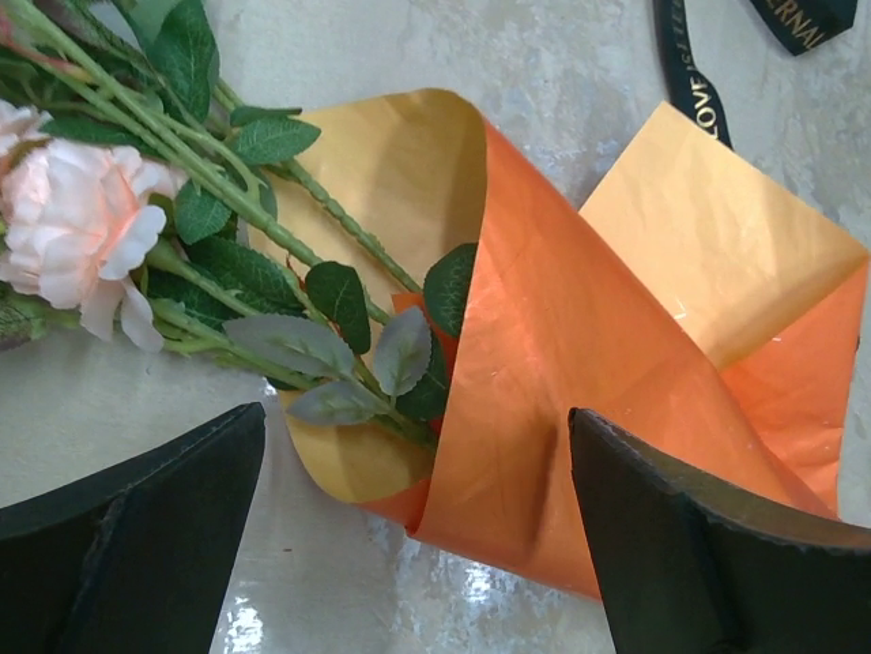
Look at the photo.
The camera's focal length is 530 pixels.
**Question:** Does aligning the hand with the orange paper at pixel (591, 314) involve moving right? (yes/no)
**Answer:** Yes.

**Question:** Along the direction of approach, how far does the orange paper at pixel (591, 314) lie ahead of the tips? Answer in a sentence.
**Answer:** Counting only the direction the gripper points, the orange paper at pixel (591, 314) is ahead of the jaw tips by 37 millimetres.

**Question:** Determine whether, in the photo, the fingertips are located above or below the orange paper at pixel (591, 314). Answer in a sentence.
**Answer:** In the photo, the fingertips are below the orange paper at pixel (591, 314).

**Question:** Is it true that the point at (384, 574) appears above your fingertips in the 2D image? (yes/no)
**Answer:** No.

